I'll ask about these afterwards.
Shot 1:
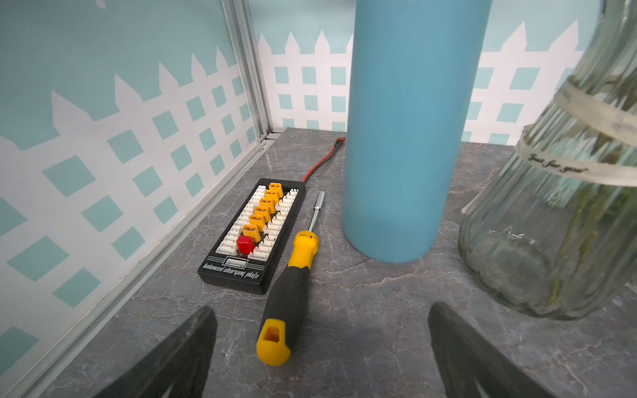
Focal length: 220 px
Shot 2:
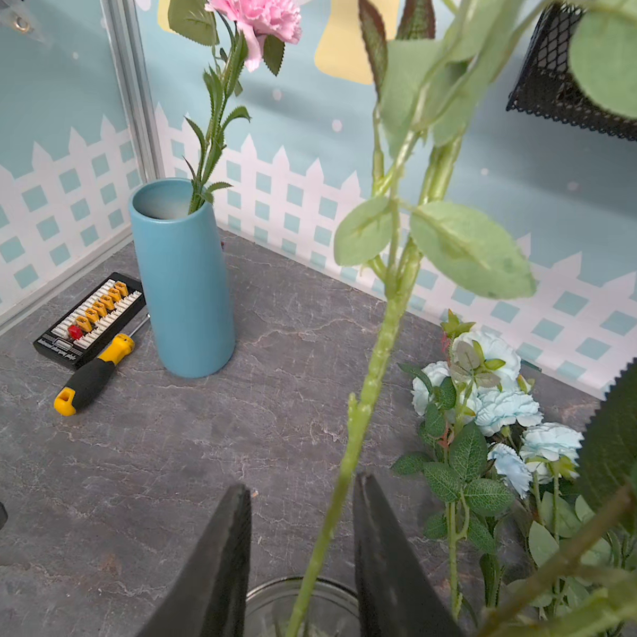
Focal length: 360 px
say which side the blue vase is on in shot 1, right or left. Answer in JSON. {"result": "right"}
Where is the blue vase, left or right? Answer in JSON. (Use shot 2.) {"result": "left"}
